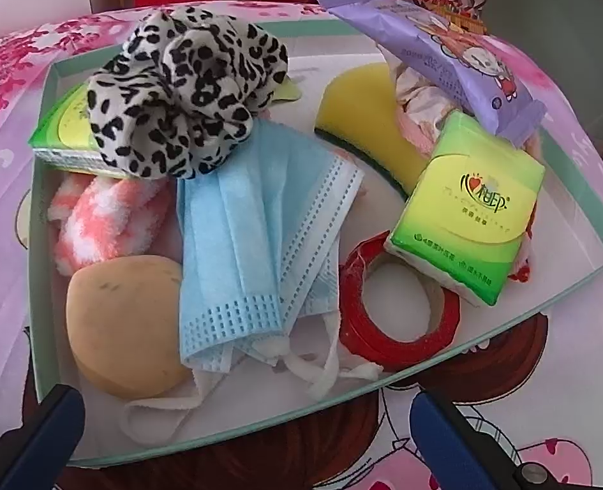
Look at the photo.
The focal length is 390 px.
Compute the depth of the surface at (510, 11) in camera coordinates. Roughly 0.729 meters.
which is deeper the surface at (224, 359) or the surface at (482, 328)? The surface at (482, 328).
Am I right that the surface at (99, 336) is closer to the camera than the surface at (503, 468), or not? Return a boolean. False
